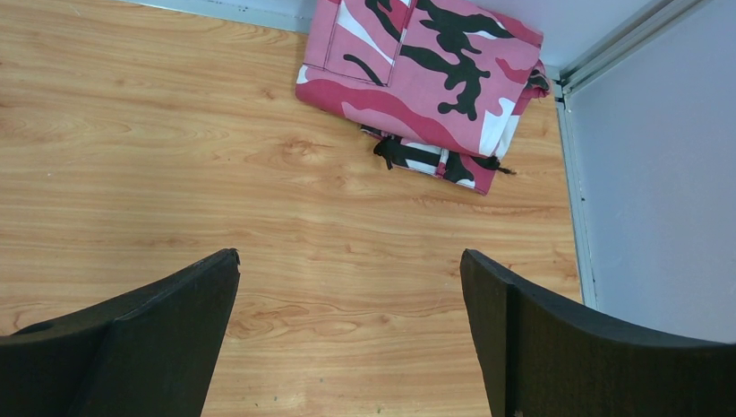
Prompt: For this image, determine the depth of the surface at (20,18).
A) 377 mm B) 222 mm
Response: A

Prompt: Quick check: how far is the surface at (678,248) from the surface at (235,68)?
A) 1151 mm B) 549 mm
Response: B

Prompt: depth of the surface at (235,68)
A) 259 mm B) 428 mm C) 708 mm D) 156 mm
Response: B

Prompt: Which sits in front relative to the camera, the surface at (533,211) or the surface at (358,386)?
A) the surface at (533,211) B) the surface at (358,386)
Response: B

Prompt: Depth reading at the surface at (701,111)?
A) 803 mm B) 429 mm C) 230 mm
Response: B

